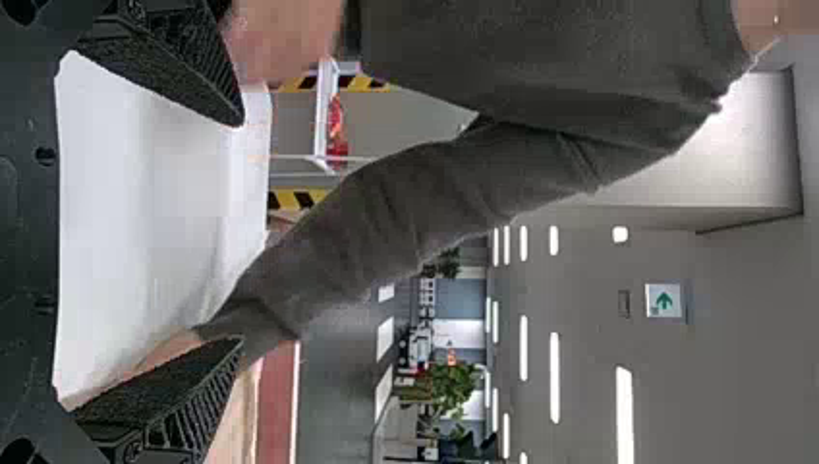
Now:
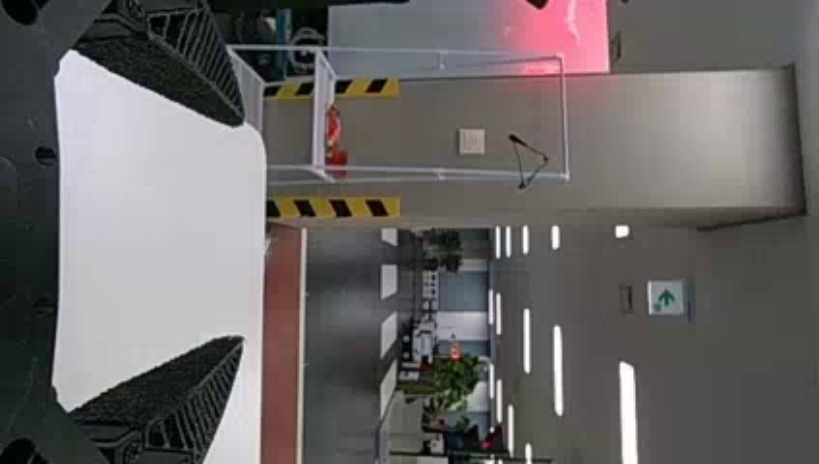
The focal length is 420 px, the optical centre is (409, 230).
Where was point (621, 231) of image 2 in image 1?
[619, 234]
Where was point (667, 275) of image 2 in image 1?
[665, 279]
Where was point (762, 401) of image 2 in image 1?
[760, 403]
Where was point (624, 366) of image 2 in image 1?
[622, 371]
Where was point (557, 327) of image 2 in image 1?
[554, 334]
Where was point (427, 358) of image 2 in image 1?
[423, 364]
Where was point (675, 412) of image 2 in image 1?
[672, 417]
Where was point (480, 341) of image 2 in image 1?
[476, 349]
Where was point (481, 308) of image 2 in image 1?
[478, 316]
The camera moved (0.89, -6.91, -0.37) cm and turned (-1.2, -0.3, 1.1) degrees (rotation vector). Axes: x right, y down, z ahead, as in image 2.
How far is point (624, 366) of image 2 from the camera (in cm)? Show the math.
In image 1: (622, 371)
Lens distortion: small
Without the rotation = (622, 371) rotated by (1.2, 0.3, -1.1) degrees = (626, 358)
Disparity in y = 358 − 366 = -8 px, too small to triangulate
Estimated depth ≈ 384.0 cm
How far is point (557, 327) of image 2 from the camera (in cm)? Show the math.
In image 1: (554, 334)
Lens distortion: small
Without the rotation = (554, 334) rotated by (1.2, 0.3, -1.1) degrees = (558, 322)
Disparity in y = 322 − 327 = -5 px, too small to triangulate
Estimated depth ≈ 631.3 cm
